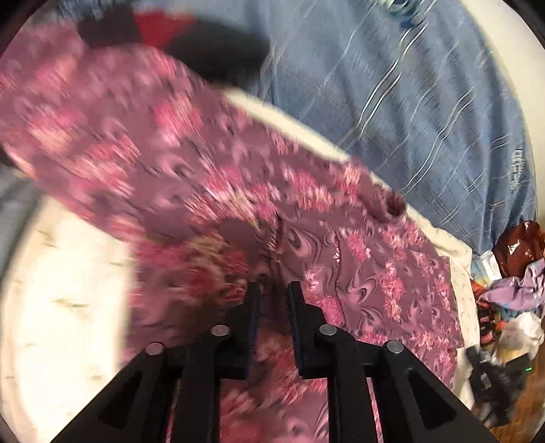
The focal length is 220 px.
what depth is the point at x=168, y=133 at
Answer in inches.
5.5 inches
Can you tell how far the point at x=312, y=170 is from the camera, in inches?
8.9 inches
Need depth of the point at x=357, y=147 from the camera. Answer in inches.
12.2 inches
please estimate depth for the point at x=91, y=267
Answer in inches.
3.4 inches
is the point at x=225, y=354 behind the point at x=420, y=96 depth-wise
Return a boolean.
false
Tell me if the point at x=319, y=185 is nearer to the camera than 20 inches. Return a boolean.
true
